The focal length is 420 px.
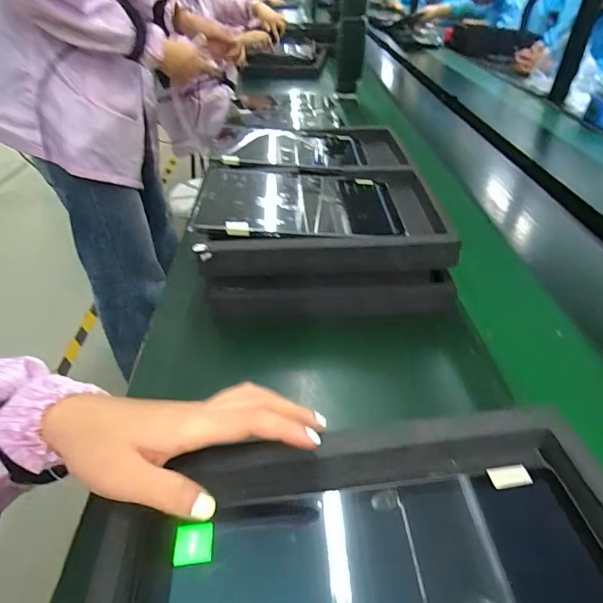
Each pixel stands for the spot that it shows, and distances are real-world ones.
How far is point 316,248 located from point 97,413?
10.95 inches

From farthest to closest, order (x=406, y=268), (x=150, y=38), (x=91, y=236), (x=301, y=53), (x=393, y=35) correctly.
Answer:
(x=393, y=35)
(x=301, y=53)
(x=91, y=236)
(x=150, y=38)
(x=406, y=268)

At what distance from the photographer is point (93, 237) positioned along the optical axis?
0.953 metres

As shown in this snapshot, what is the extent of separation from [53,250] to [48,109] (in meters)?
1.222

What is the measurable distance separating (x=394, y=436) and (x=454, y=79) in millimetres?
1779

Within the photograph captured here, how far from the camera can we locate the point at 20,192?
69.88 inches

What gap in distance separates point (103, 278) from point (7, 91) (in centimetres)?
41.1

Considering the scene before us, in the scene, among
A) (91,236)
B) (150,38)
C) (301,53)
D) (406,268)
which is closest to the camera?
(406,268)

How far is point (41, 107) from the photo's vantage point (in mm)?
769

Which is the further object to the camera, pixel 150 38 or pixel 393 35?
pixel 393 35

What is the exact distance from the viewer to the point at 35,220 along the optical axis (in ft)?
5.887

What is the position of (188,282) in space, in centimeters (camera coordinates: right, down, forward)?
(-27.1, -4.4, 102.2)

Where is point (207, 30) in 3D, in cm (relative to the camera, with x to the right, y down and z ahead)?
(-19.6, -56.6, 88.4)

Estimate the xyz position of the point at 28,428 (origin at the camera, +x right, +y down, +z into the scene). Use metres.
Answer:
(-0.159, 0.074, 0.250)

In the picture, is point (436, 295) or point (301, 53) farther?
point (301, 53)

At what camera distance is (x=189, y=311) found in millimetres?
1054

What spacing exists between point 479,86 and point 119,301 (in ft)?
4.888

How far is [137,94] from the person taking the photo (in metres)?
0.939

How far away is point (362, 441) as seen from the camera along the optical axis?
270mm

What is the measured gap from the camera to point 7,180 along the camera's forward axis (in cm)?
180.1

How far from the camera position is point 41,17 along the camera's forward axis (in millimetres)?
628

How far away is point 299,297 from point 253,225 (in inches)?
3.90

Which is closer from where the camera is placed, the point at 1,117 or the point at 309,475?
the point at 309,475
